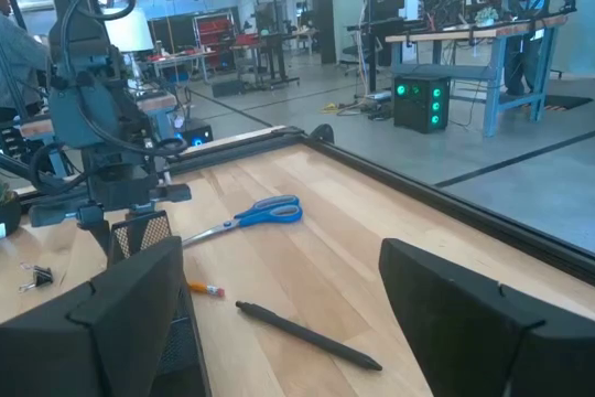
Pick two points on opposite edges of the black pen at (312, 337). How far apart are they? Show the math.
True size ~ 14.7 cm
Opposite edges: (236, 302), (381, 369)
Size in pixels = sqrt((381 - 236)**2 + (369 - 302)**2) = 160 px
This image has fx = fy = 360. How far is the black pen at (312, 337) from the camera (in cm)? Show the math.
Depth = focal length * true size / size in pixels = 360 * 14.7 / 160 = 33.1 cm
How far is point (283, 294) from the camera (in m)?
0.372
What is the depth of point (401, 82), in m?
3.328
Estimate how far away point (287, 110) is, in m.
4.060
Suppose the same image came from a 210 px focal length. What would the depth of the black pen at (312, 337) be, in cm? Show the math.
Depth = focal length * true size / size in pixels = 210 * 14.7 / 160 = 19.3 cm
